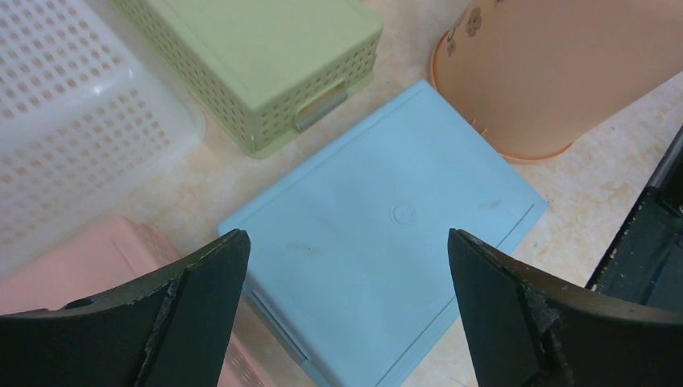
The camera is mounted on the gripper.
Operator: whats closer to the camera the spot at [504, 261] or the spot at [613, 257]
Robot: The spot at [504, 261].
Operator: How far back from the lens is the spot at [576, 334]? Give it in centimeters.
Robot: Approximately 6.5cm.
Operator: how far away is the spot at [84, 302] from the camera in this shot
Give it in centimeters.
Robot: Approximately 7.5cm.
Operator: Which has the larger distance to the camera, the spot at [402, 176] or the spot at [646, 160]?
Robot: The spot at [646, 160].
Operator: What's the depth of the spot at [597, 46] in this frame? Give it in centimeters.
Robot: Approximately 29.8cm.
